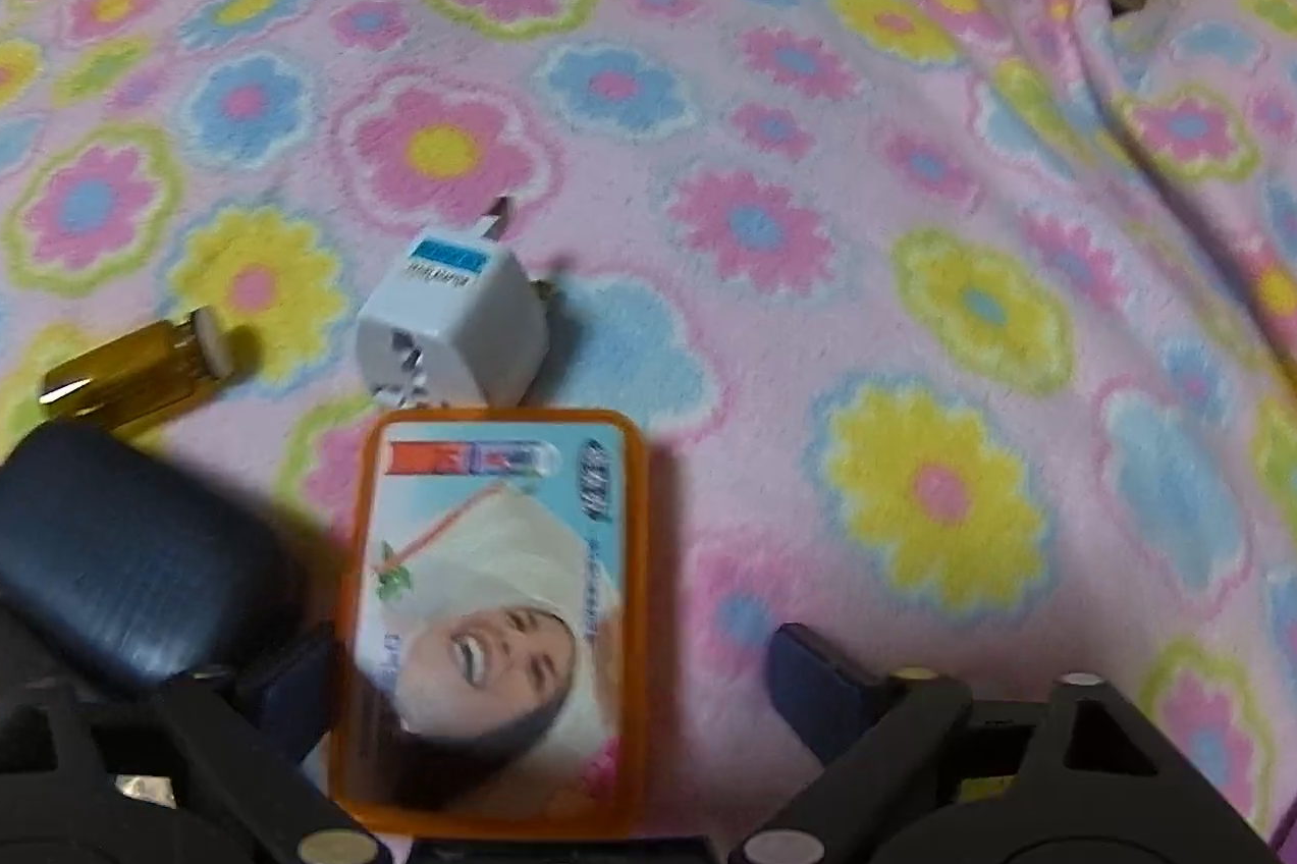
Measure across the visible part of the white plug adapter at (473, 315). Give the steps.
True span ≈ 4.3 cm
Edges: (355, 359), (540, 291)
Span in the image = sqrt((540 - 355)^2 + (359 - 291)^2) = 197 px
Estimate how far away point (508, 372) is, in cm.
16.5
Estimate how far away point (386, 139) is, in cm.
21.5
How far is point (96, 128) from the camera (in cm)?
22.3
